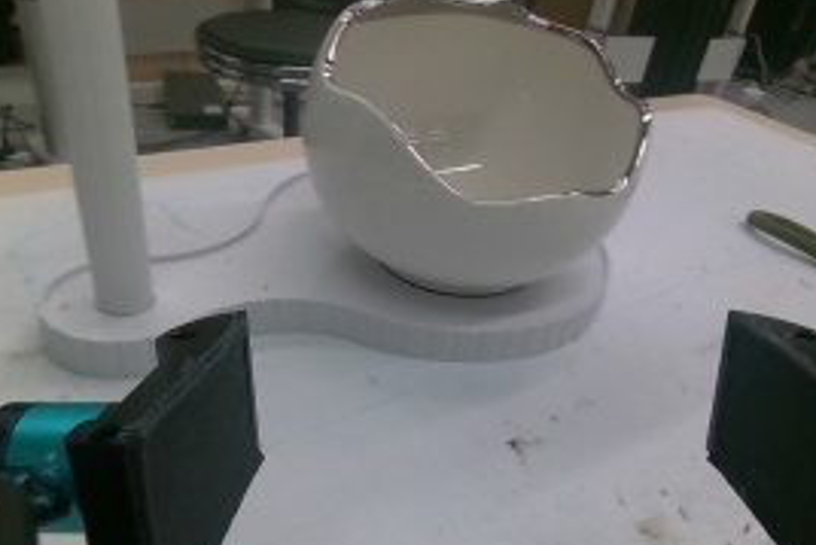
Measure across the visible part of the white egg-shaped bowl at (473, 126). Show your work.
Actual size: about 12.5 cm
Edge pixels: (317, 60), (614, 222)
Size in the image = sqrt((614 - 317)^2 + (222 - 60)^2) = 338 px
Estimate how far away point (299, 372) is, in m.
0.246
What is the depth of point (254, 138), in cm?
199.7
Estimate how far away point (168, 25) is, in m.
1.676
